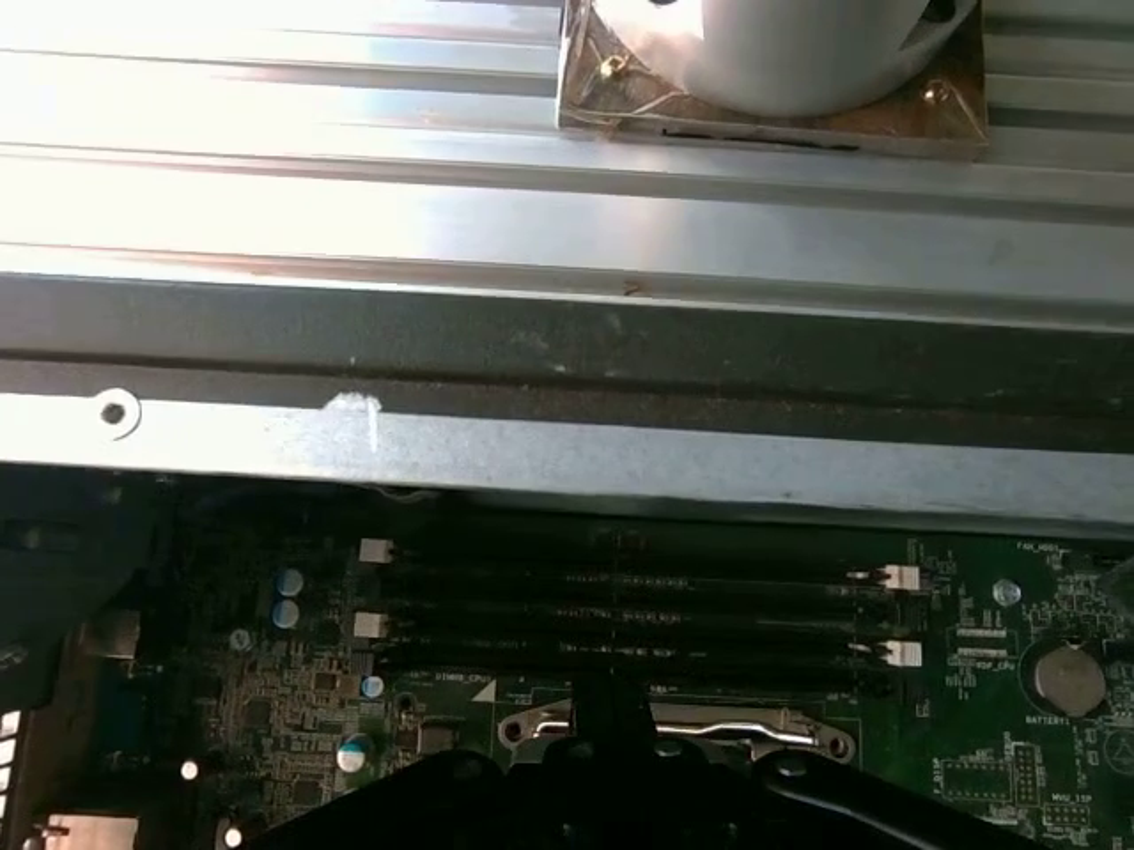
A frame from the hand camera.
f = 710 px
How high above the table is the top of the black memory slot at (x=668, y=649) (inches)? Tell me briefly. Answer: Its top is 1 inch up.
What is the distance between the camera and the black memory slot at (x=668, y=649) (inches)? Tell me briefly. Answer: 8 inches.
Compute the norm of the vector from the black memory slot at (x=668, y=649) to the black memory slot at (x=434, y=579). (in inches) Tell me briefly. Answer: approx 3 inches
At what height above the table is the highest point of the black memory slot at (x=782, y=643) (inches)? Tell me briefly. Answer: It reaches 1 inch.
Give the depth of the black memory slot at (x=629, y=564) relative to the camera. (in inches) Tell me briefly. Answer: Close to 8 inches.
